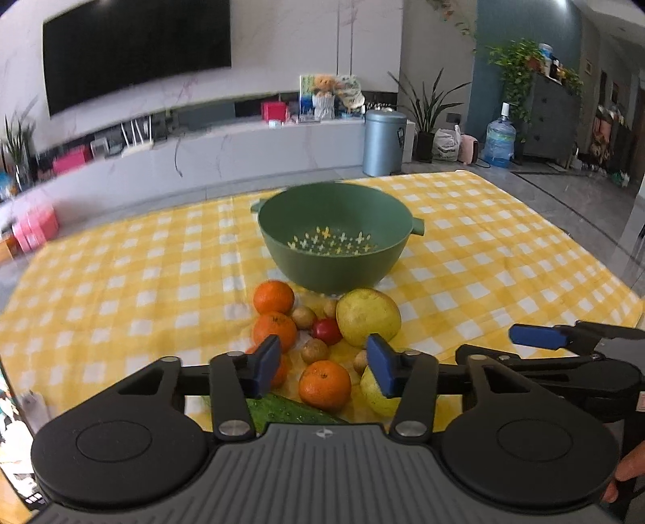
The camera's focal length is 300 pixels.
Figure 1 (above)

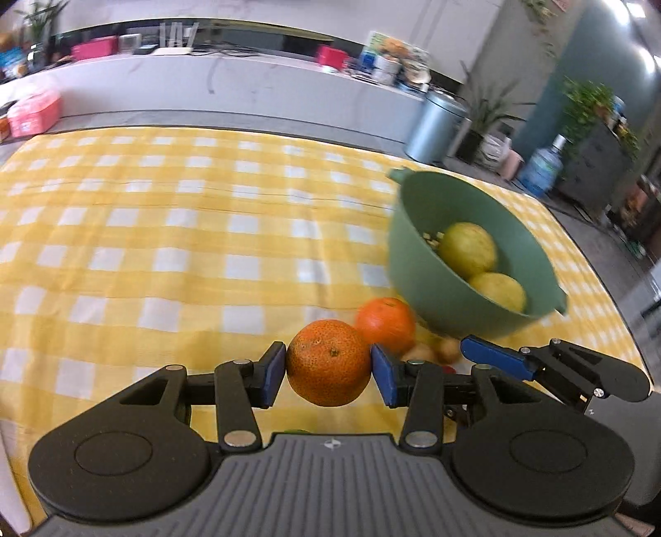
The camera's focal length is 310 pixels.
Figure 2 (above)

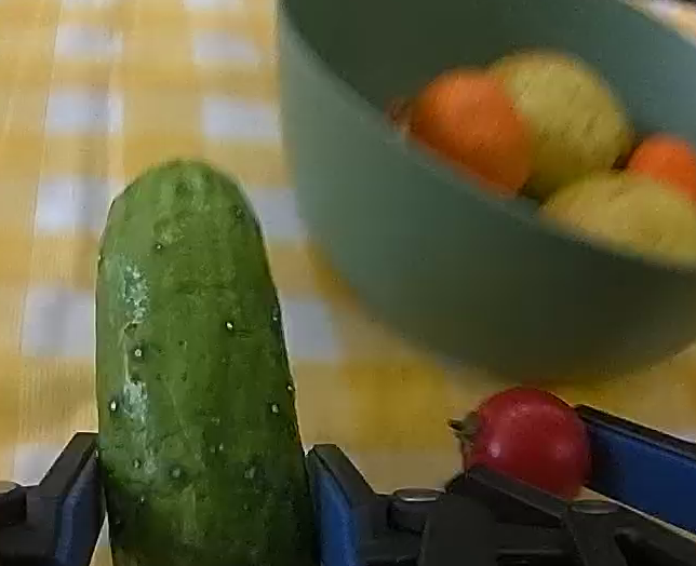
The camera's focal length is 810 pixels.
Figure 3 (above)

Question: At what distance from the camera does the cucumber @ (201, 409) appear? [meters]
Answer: Around 0.13 m.

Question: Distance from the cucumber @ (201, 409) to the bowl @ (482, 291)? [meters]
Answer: Best guess: 0.10 m.

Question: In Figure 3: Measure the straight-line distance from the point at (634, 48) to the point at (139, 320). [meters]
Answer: Around 0.26 m.

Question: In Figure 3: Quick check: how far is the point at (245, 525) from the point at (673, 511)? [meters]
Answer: About 0.10 m, straight-line.

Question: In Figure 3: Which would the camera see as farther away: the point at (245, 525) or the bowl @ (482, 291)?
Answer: The farther one is the bowl @ (482, 291).

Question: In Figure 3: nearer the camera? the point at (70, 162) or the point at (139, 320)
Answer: Should be the point at (139, 320).

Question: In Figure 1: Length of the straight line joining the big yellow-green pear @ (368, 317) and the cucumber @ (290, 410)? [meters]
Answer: Approximately 0.11 m.

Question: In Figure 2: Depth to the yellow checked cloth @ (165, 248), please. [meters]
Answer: 0.24 m.

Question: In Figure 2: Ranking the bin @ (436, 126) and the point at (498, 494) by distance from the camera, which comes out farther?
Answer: The bin @ (436, 126) is the farther one.

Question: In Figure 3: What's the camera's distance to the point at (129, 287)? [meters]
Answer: Maybe 0.15 m.

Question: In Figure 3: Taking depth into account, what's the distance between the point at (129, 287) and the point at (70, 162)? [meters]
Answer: It comes to 0.15 m.

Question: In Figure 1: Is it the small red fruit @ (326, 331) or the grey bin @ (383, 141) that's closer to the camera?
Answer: The small red fruit, it seems.

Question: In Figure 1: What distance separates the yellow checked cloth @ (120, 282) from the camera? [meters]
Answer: 0.38 m or so.

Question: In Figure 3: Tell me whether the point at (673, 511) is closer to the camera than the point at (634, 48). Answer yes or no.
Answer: yes

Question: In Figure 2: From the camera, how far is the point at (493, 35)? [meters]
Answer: The camera is 1.37 m from the point at (493, 35).

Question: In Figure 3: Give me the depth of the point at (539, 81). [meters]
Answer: I'd say 0.28 m.

